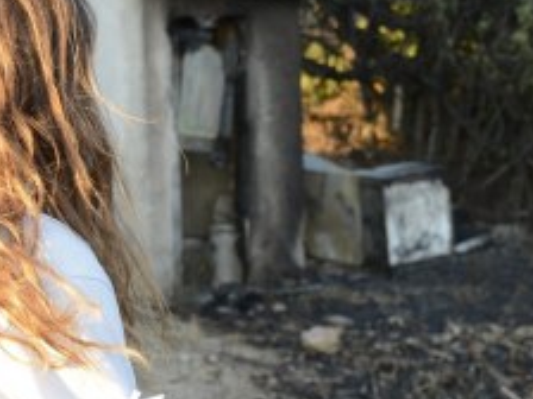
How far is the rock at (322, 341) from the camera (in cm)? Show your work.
Edge pixels: (300, 339), (342, 339)
Real span ≈ 19.3 cm
Apparent span = 342 - 300 = 42 px
Focal length ≈ 1610 px
Depth = focal length · real span / apparent span = 1610 · 19.3 / 42 = 739.8 cm
